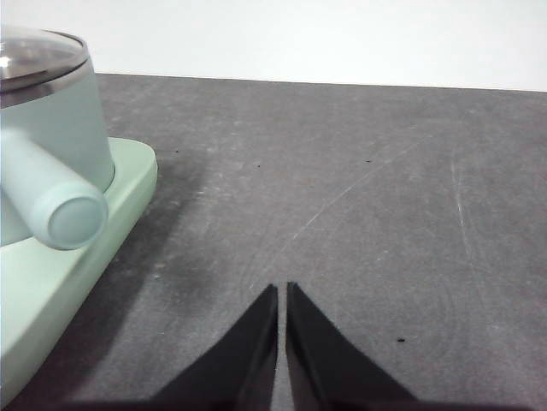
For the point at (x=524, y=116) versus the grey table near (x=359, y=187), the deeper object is the point at (x=524, y=116).
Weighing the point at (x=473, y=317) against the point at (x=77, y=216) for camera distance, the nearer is the point at (x=77, y=216).
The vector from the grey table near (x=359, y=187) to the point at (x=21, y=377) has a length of 31.1 cm.
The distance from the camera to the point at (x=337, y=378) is 7.2 cm.
